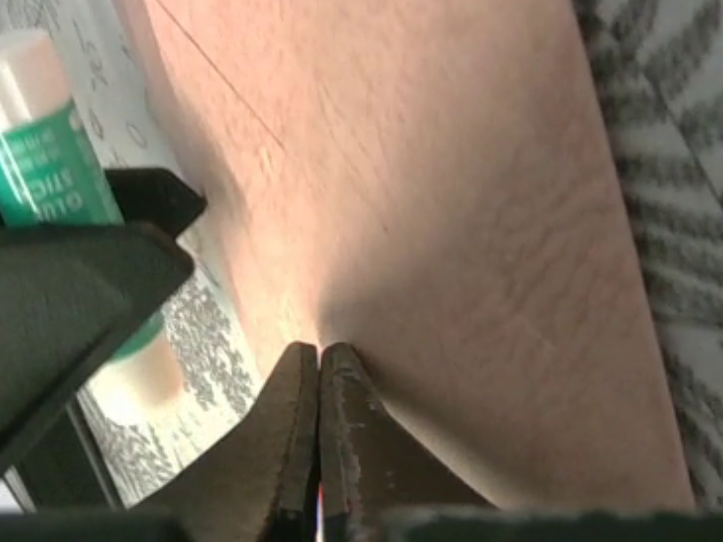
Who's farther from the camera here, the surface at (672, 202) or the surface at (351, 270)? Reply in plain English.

The surface at (351, 270) lies farther out.

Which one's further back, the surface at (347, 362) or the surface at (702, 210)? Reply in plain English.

The more distant is the surface at (347, 362).

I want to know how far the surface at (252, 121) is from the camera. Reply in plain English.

That's 0.137m.

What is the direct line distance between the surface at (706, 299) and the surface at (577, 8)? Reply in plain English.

The distance is about 0.030m.

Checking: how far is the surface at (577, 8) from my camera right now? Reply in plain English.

The depth is 0.079m.

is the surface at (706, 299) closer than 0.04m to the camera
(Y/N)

N

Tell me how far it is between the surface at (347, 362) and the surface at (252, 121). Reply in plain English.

About 0.042m.

